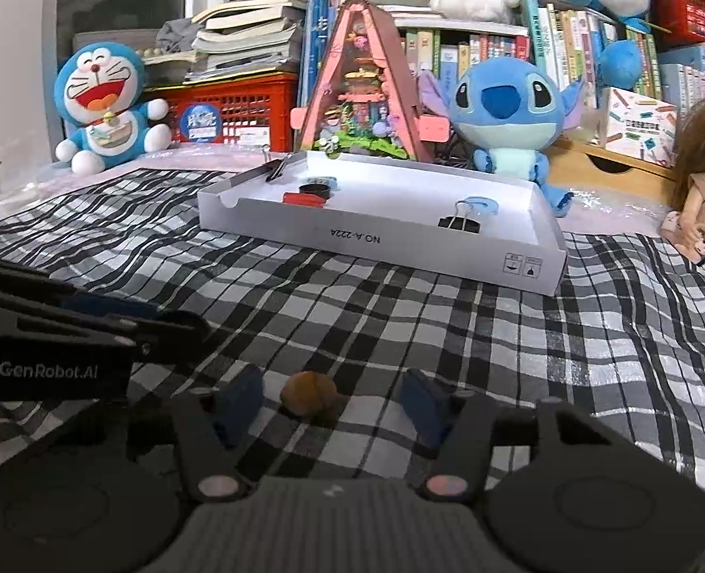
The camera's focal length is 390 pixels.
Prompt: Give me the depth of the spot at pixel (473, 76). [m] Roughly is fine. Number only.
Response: 0.40

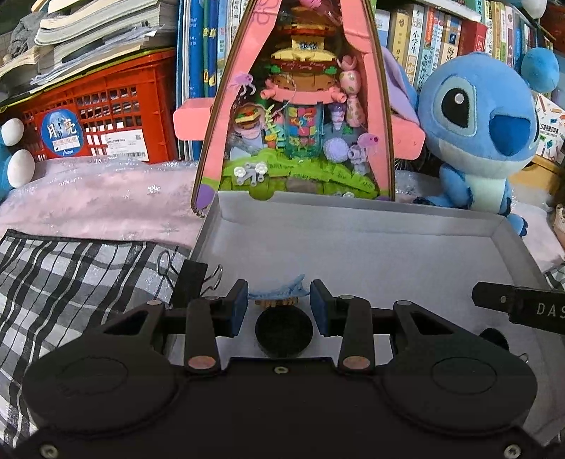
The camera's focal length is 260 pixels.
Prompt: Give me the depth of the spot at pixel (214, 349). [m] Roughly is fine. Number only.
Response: 0.06

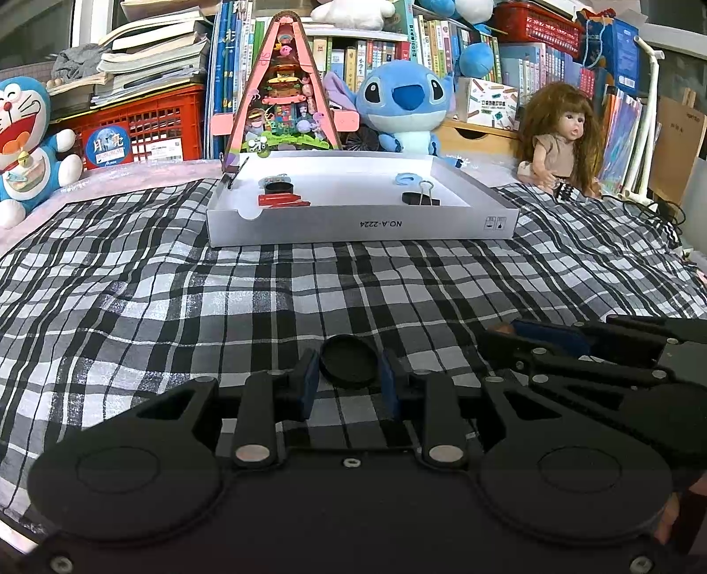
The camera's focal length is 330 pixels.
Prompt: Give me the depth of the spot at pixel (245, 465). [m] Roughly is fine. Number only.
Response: 0.05

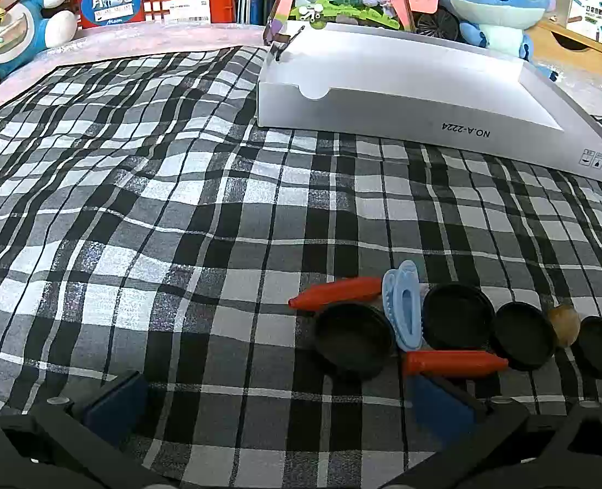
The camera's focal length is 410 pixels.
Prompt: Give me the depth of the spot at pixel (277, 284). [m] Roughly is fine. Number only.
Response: 0.18

